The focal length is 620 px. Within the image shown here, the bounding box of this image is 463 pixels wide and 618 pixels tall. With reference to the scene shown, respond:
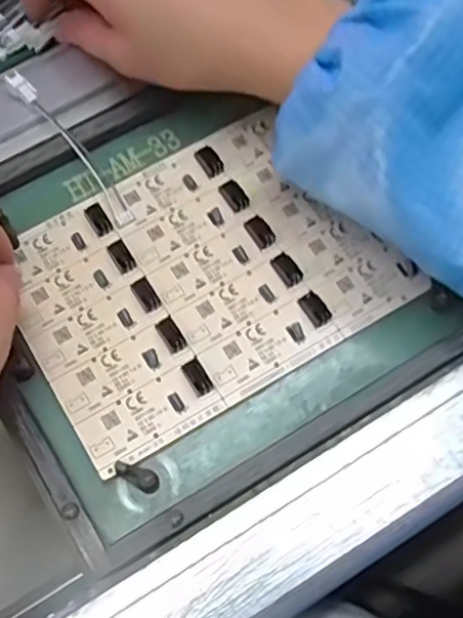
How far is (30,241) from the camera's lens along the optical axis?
309 millimetres

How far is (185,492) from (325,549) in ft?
0.21

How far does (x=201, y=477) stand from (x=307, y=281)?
0.11 m

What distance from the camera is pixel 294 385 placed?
0.941 feet

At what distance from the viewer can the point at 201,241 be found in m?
0.31

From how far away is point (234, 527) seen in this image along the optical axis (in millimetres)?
255

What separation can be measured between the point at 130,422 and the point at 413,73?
180 millimetres

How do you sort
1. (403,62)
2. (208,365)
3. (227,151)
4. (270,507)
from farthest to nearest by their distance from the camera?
1. (227,151)
2. (208,365)
3. (270,507)
4. (403,62)

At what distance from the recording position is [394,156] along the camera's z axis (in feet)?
0.81

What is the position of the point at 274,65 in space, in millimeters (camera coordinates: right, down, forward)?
(18, -106, 285)

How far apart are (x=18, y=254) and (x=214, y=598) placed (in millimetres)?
185

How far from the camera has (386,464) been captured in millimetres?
265

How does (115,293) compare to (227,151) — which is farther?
(227,151)

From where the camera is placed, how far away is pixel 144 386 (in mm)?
283

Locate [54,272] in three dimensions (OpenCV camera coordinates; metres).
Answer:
(-0.087, -0.018, 0.303)

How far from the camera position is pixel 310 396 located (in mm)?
285

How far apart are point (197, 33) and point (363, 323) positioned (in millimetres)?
150

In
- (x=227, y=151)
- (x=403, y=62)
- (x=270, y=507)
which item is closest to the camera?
(x=403, y=62)

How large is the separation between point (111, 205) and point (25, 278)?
0.06 metres

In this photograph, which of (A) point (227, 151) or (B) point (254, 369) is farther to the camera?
(A) point (227, 151)

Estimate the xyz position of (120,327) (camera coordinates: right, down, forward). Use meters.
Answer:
(-0.053, 0.009, 0.293)

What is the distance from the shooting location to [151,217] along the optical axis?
31.7 centimetres

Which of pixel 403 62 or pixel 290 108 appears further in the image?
pixel 290 108
